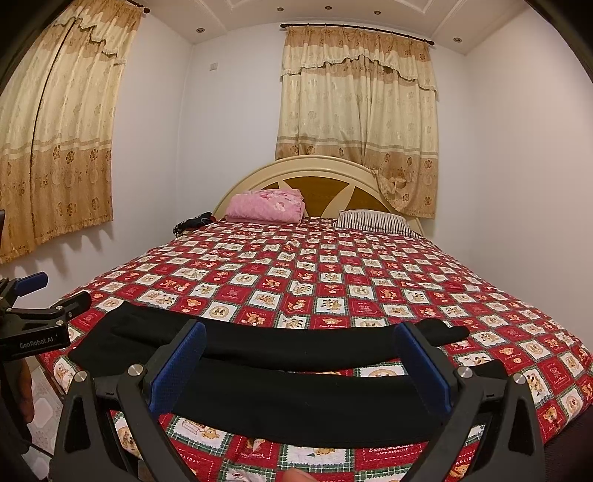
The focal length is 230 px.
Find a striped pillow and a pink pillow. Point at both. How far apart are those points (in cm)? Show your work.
Striped pillow: at (363, 220), depth ≈ 162.3 cm
Pink pillow: at (266, 204), depth ≈ 163.1 cm
Gap across the image ≈ 71.7 cm
Depth gap = 163.1 - 162.3 = 0.8 cm
Total distance = √(gap across the image² + depth gap²) = √(71.7² + 0.8²) = 71.7 cm
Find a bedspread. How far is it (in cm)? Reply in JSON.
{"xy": [314, 275], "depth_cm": 80.0}
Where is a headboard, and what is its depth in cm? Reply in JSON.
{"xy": [332, 184], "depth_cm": 186.8}
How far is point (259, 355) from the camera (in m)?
0.37
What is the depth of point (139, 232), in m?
1.66
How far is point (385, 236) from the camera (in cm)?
145.4
